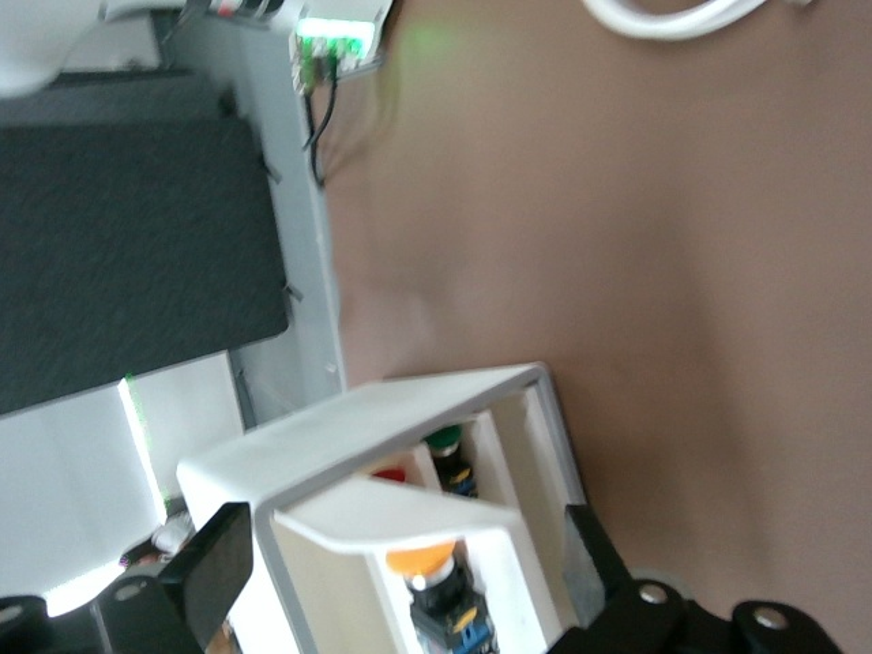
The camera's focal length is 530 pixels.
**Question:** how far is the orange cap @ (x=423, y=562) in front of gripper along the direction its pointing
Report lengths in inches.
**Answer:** 4.0 in from the fingertips.

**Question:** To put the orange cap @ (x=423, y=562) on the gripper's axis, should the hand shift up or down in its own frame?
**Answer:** Shift down.

